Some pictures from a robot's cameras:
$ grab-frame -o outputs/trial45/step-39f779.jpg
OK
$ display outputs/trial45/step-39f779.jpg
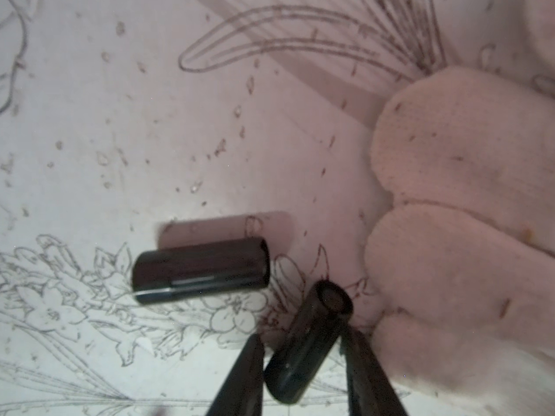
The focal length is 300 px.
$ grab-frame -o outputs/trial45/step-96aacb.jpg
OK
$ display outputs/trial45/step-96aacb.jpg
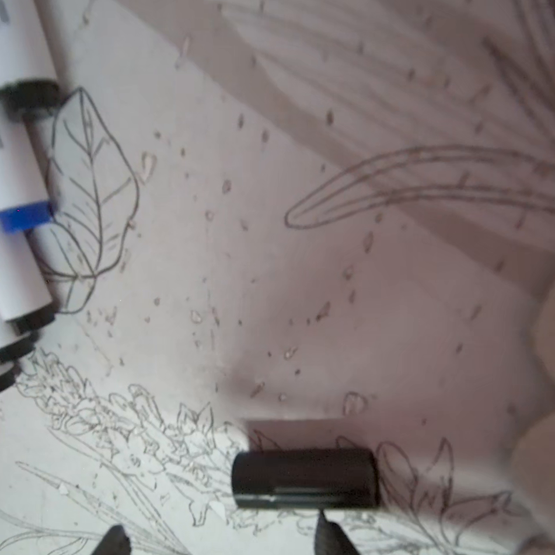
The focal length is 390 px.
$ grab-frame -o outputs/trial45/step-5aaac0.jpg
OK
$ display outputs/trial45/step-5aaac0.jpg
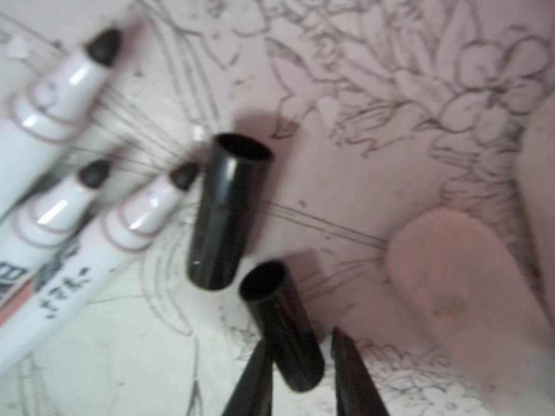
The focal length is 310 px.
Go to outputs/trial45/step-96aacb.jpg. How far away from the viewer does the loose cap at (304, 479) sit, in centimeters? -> Measured from the camera, the loose cap at (304, 479) is 9.5 centimeters away.
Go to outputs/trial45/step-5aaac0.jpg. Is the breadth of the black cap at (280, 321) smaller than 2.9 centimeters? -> yes
